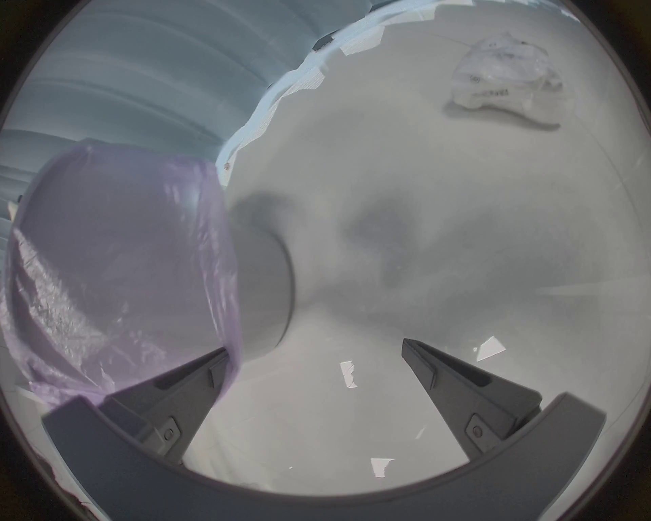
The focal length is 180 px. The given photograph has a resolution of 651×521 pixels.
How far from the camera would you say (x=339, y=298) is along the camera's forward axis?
14.8 centimetres

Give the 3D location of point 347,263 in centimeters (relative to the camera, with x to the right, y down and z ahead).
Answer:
(1.9, 0.2, 15.1)

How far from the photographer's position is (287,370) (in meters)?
0.173

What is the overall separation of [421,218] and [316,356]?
0.149 metres

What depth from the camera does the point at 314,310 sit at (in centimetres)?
16.4

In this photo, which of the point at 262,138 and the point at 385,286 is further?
the point at 262,138

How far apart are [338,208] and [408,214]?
0.224ft

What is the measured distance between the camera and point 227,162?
421 millimetres

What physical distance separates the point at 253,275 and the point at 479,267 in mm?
176

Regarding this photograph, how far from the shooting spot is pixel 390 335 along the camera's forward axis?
11.5 cm

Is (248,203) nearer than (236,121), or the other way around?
(248,203)

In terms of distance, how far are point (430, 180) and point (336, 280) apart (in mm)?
115

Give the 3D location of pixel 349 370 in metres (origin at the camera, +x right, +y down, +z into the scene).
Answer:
(0.020, 0.091, 0.130)

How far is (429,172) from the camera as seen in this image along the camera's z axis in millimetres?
121

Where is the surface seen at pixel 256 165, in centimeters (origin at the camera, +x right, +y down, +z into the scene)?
(-13.2, -18.4, 30.0)

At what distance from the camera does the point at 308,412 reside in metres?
0.147

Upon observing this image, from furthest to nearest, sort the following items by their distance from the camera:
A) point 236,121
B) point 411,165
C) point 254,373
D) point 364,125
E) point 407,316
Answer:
1. point 236,121
2. point 254,373
3. point 364,125
4. point 411,165
5. point 407,316

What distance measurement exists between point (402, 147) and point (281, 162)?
0.183 m

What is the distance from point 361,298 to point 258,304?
0.302 feet

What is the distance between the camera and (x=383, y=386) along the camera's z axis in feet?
0.360

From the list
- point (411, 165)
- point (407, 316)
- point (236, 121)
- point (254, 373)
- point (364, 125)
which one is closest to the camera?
point (407, 316)

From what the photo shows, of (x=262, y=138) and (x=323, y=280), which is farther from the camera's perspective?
(x=262, y=138)

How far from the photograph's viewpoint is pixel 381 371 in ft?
0.371
